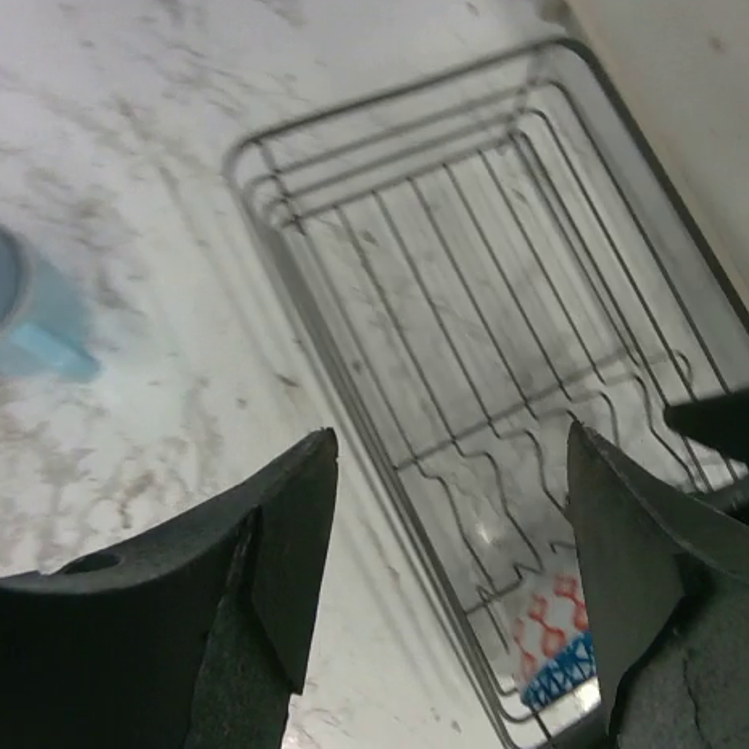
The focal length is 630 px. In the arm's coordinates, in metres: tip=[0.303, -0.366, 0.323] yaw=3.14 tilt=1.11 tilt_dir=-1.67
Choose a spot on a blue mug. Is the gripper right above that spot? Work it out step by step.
Blue mug: at (10, 318)
Spot straight below the gripper: (374, 487)
Gap right in the image ≈ -0.195 m
Gap up in the image ≈ 0.080 m
Image right, in the arm's axes = (cos(yaw), sin(yaw)) = (cos(3.14), sin(3.14)) = (-1.000, 0.002)
Image up, in the arm's axes = (-sin(yaw), cos(yaw)) = (-0.002, -1.000)
Move = gap right * image right + gap up * image up = -0.195 * (-1.000, 0.002) + 0.080 * (-0.002, -1.000) = (0.195, -0.080) m
Target = tip + move = (0.303, -0.366) + (0.195, -0.080) = (0.498, -0.446) m
Distance to move = sqrt(0.195^2 + (-0.080)^2) = 0.211 m
Lined up (within 0.02 m)? 0.211 >= 0.02, so no
